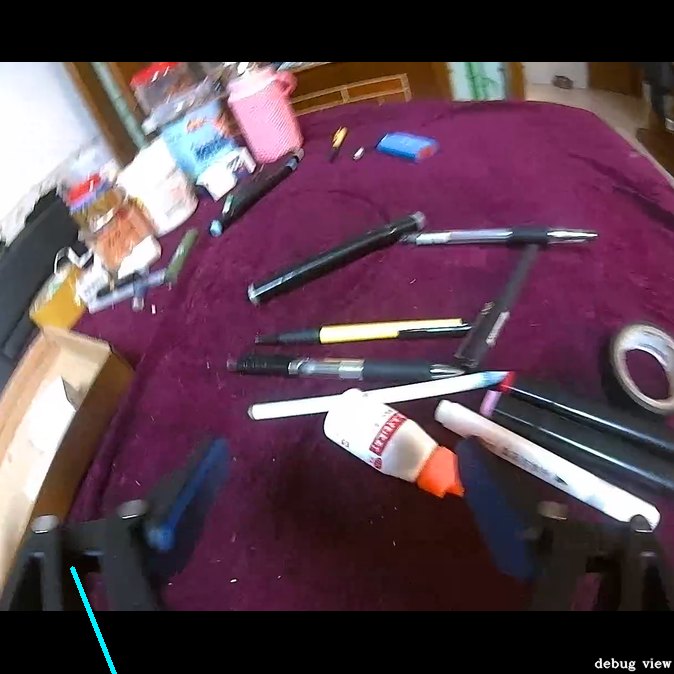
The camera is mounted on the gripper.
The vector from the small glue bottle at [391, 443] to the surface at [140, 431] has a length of 19cm.
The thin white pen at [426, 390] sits 18cm from the camera.
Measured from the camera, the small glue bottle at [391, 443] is 15cm away.
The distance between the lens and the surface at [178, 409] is 22cm.
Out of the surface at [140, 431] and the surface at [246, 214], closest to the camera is the surface at [140, 431].
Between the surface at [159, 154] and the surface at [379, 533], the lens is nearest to the surface at [379, 533].
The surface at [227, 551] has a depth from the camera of 15cm.
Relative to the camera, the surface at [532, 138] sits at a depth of 34cm.
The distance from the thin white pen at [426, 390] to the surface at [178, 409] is 17cm.
